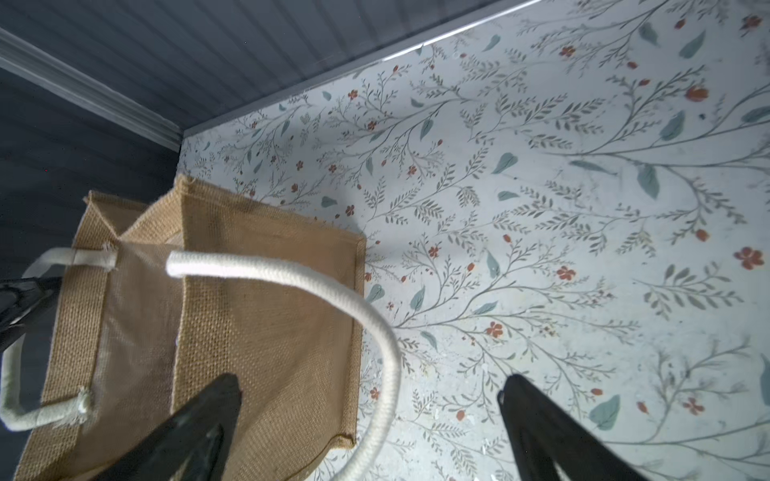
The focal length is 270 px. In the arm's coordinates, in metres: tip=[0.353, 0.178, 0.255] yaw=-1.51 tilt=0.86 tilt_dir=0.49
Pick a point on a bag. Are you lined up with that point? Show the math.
Bag: pixel (150, 333)
Going straight down, the gripper lands at: (468, 345)
Gap right in the image ≈ -0.301 m
Gap up in the image ≈ 0.010 m
Image right, in the arm's axes = (cos(yaw), sin(yaw)) = (cos(-1.51), sin(-1.51)) = (0.061, -0.998)
Image up, in the arm's axes = (-sin(yaw), cos(yaw)) = (0.998, 0.061)
Move = gap right · image right + gap up · image up = -0.301 · (0.061, -0.998) + 0.010 · (0.998, 0.061) = (-0.008, 0.301) m
New position = tip + move = (0.353, 0.178) + (-0.008, 0.301) = (0.345, 0.479) m
Length of the move = √((-0.008)² + 0.301²) = 0.301 m
Lined up (within 0.02 m)? 0.301 ≥ 0.02, so no
